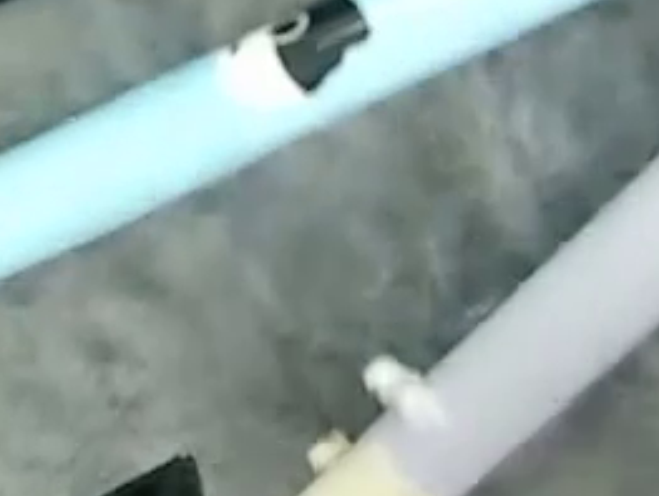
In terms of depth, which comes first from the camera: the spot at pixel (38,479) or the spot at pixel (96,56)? the spot at pixel (96,56)
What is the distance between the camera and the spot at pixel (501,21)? About 0.107 m from the camera.
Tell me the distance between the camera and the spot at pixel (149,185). Close to 0.113 m.
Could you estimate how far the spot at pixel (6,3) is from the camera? I'd estimate 0.109 m.
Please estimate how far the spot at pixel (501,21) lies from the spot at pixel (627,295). Looks like 0.032 m.
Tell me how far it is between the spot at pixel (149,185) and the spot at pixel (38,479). About 0.044 m apart.
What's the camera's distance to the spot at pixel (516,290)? Depth: 0.123 m.
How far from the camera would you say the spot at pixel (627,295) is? It's roughly 0.120 m from the lens.
